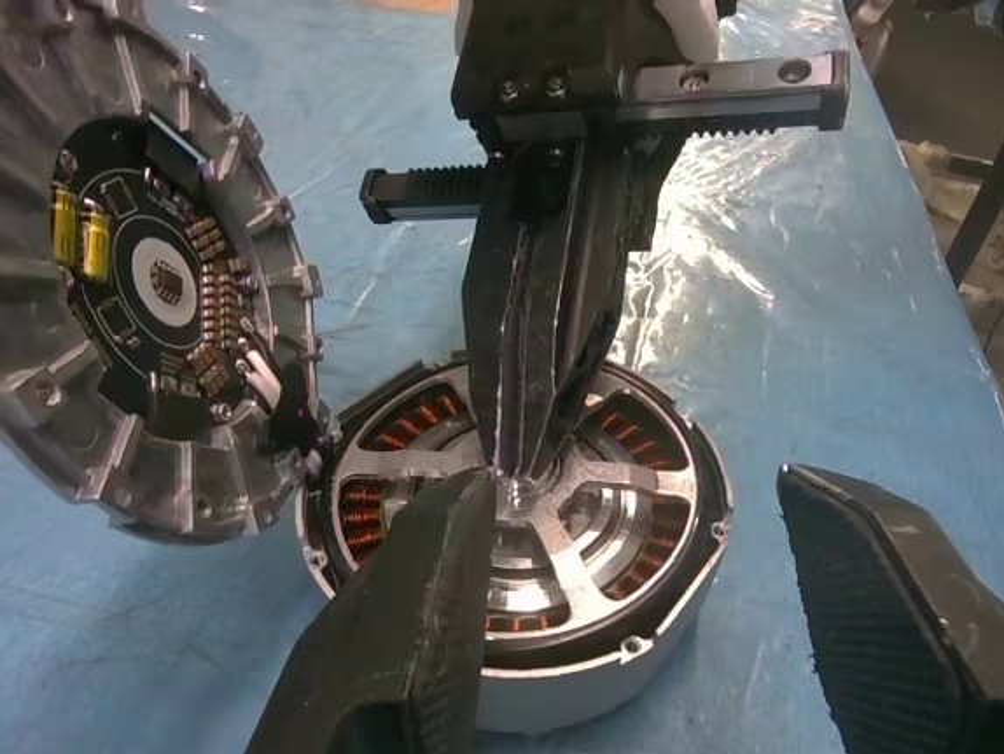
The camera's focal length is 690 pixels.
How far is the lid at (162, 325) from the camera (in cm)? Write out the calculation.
Actual size ≈ 8.6 cm
Opposite edges: (162, 39), (162, 539)
Size in the image = 539 − 39 = 500 px
Depth = focal length × actual size / size in the image = 690 × 8.6 / 500 = 11.9 cm
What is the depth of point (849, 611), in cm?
8.0
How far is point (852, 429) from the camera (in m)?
0.218
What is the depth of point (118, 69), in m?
0.109
